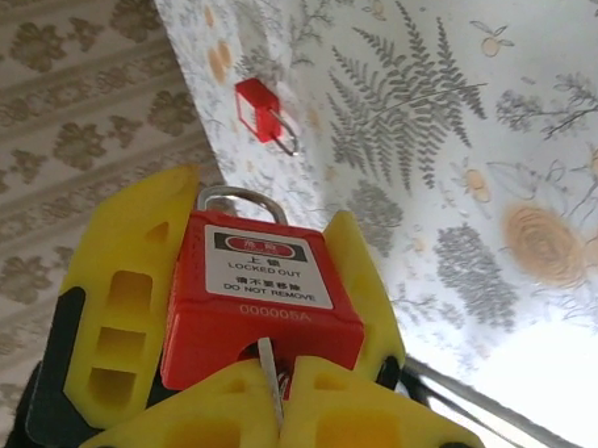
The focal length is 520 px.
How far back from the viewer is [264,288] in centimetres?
10.7

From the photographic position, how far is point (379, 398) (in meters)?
0.077

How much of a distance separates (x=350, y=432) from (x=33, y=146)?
701mm

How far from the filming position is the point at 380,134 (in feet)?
1.008

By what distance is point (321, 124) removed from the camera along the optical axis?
0.368m

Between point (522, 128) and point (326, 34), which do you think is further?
point (326, 34)

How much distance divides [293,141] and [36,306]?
1.553 feet

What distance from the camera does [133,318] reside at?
119 millimetres

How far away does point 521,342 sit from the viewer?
0.276 metres

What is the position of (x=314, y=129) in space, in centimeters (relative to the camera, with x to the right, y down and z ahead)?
(1.1, -7.1, 38.2)

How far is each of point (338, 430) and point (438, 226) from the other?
0.769 feet

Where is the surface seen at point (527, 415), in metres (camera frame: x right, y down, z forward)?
(0.127, 0.107, 0.299)

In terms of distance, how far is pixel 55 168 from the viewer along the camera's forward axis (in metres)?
0.675

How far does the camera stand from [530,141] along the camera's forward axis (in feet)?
0.695

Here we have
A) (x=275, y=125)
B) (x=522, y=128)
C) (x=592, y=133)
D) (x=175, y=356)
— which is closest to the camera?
(x=175, y=356)

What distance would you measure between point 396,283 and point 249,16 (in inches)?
9.25

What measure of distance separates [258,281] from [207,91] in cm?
51.8

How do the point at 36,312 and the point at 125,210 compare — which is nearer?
the point at 125,210

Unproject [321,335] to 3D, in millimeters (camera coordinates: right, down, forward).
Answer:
(4, 22, 104)

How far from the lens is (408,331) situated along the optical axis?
38.7 centimetres

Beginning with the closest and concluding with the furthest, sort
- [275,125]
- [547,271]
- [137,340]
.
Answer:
[137,340] → [547,271] → [275,125]

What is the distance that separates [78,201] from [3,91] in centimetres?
17.3

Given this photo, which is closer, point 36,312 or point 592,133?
point 592,133
